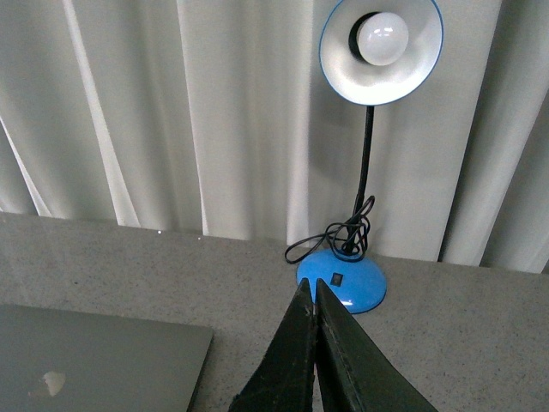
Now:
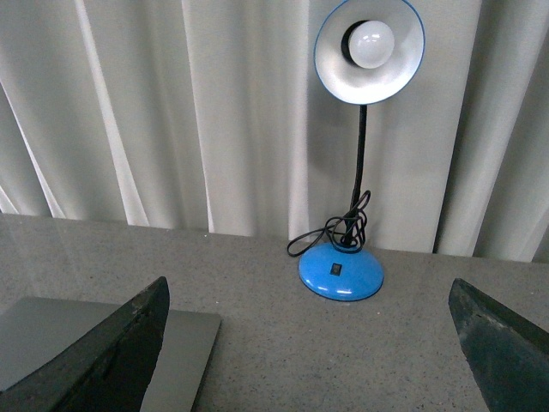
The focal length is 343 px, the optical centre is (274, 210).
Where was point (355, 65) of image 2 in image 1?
[364, 62]
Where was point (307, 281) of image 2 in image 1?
hidden
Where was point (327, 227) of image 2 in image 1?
[327, 232]
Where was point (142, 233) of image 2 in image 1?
[133, 234]
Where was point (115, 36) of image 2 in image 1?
[102, 24]
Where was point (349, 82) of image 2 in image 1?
[356, 80]
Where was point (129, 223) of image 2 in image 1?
[119, 223]
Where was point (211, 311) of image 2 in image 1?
[203, 322]
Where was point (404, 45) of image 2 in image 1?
[419, 40]
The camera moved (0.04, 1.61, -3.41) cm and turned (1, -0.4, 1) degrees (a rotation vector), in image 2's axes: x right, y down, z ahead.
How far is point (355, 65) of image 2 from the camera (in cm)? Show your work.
Same point in image 1: (364, 62)
Lens distortion: small
Corrected for the turn = (364, 62) rotated by (-1, 0.4, -1) degrees = (363, 67)
Disparity in x = 363 - 355 = 8 px, too small to triangulate
Depth ~ 39.3 cm
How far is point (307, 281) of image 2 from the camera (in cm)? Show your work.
Same point in image 1: hidden, so can't triangulate
Depth ~ 53.5 cm
